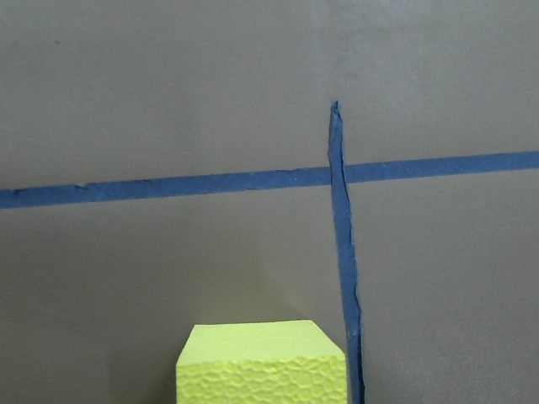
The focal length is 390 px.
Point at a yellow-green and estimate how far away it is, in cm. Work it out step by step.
Position in the image: (283, 362)
Opposite edges: (178, 362), (344, 362)
Size in the image = 344 - 178 = 166 px
Real size: about 5.9 cm
Depth = focal length * real size / size in the image = 390 * 5.9 / 166 = 13.9 cm
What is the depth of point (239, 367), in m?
0.137
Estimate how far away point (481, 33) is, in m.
0.227
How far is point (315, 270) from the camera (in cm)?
20.5
